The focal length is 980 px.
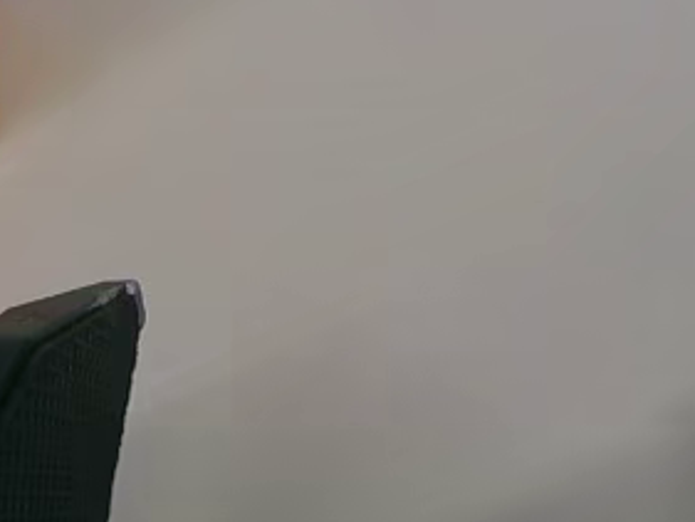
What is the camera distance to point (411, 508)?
0.116m

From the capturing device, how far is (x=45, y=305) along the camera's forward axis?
3.68 inches

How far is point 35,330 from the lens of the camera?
79 mm

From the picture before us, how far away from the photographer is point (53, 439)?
0.078 metres

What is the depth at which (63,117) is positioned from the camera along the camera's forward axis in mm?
176

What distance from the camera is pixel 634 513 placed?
114mm

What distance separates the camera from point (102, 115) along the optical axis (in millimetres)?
175
